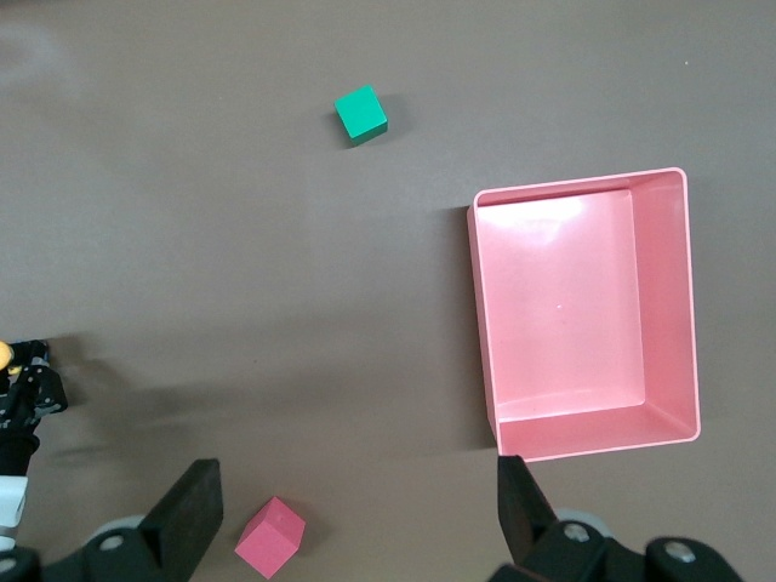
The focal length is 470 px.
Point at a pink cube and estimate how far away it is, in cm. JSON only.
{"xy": [270, 540], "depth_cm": 59.8}
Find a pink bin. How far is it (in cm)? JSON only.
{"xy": [583, 275], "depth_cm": 63.2}
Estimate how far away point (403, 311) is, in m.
0.63
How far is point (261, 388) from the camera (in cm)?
64.3
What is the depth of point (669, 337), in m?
0.59
